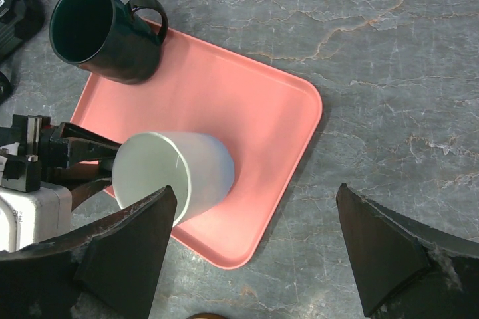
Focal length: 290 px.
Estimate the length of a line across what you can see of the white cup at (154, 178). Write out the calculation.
Real span ≈ 12.0 cm
Opposite edges: (112, 178), (233, 178)
Apparent span = 233 - 112 = 121 px
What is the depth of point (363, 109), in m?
0.292
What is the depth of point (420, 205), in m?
0.271
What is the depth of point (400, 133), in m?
0.281
